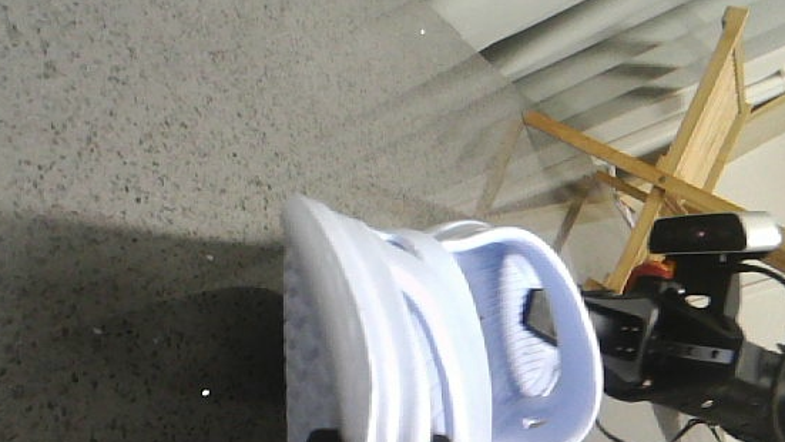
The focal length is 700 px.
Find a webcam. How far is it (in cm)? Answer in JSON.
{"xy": [715, 234], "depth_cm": 41.8}
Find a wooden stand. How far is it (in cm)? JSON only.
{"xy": [684, 133], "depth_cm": 82.3}
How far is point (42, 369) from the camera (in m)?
0.203
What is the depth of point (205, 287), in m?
0.276
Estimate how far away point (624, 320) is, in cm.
39.1
